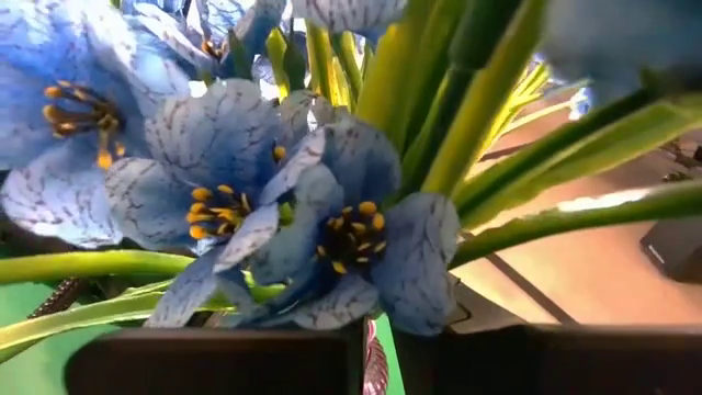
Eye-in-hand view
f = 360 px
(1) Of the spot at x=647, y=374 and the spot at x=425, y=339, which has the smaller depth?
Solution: spot at x=647, y=374
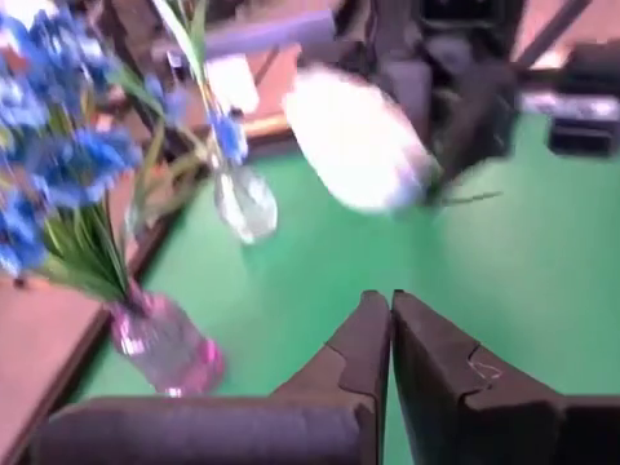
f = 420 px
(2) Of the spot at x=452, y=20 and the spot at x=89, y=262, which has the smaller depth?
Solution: spot at x=452, y=20
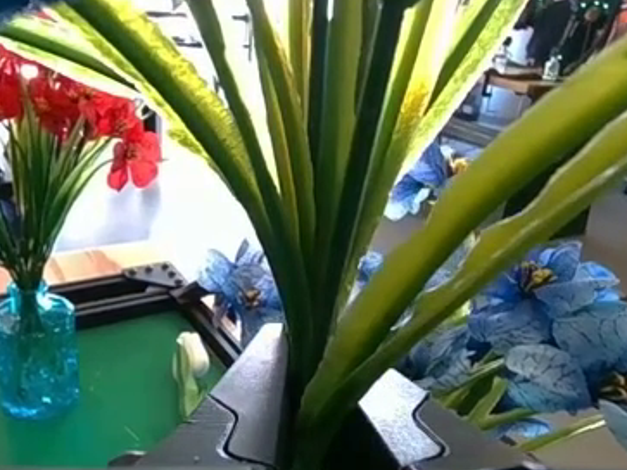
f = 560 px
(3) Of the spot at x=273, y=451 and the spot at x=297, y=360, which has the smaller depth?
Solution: spot at x=273, y=451
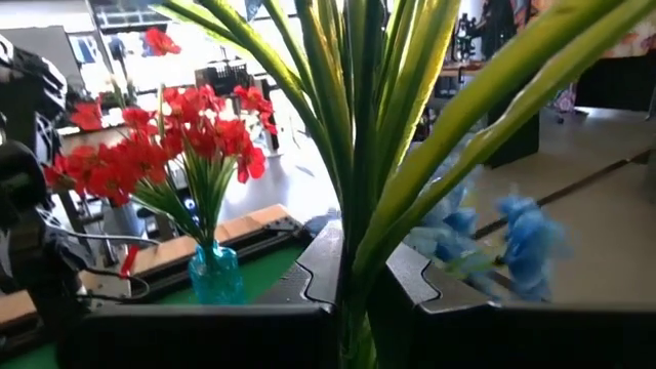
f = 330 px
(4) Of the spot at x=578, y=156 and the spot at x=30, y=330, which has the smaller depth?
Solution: spot at x=30, y=330
